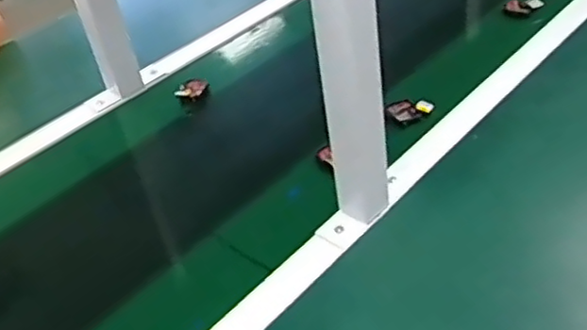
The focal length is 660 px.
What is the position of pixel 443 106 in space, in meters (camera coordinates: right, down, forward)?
(0.380, -0.149, 1.658)

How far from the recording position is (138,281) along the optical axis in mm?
874

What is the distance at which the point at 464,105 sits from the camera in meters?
0.83

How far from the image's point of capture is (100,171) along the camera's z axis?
86.9cm

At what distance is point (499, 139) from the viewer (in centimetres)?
75.0

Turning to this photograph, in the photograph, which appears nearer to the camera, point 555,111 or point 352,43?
point 352,43

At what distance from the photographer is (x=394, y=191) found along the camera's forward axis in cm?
71.3

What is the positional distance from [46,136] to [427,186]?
493 mm

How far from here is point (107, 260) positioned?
866mm

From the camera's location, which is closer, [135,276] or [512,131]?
[512,131]

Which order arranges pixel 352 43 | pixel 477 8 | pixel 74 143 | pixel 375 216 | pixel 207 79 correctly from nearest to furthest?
pixel 352 43, pixel 375 216, pixel 74 143, pixel 207 79, pixel 477 8

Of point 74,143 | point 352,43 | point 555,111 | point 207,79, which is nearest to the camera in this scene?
point 352,43

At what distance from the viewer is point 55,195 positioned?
0.85 m

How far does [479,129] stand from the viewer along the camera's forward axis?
0.75m

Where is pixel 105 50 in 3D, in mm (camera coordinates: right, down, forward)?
(-250, -153, 896)

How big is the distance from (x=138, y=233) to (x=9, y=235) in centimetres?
15.0

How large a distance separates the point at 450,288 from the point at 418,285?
0.099 ft

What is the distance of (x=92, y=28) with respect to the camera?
0.88m

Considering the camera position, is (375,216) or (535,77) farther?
(535,77)

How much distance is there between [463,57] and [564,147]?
86.9 centimetres

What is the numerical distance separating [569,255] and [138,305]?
40.8 centimetres

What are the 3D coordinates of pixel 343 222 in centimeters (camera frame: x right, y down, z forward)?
(5.2, 5.9, 68.9)

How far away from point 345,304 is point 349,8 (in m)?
0.25
